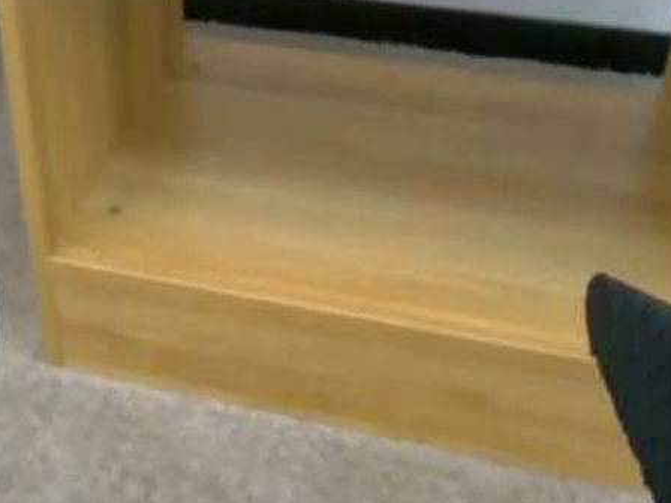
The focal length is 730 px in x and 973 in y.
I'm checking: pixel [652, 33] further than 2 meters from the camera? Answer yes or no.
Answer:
No
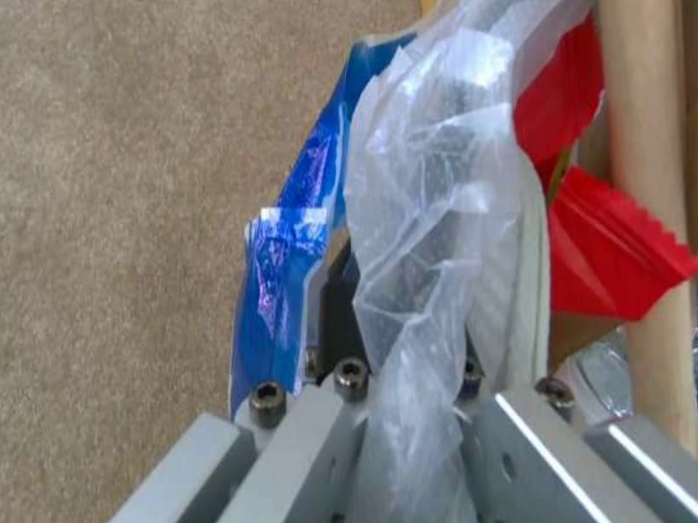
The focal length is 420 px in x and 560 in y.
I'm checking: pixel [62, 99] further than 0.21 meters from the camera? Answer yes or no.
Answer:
Yes
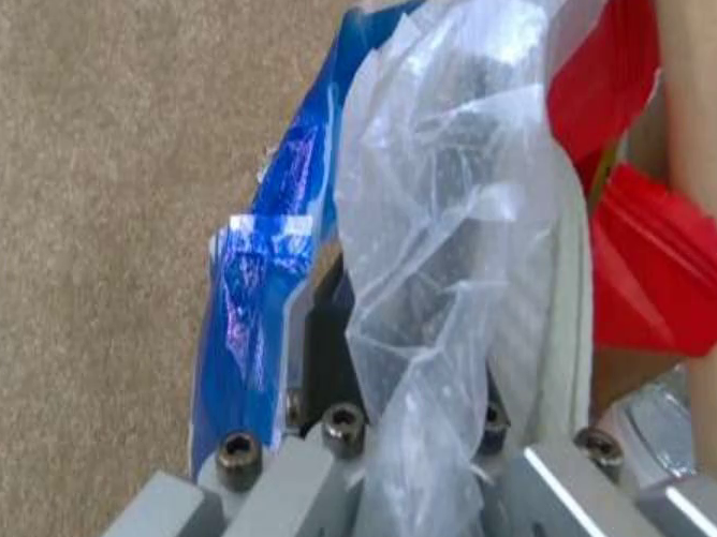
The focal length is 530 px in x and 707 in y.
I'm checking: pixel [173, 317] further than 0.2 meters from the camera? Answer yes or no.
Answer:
Yes
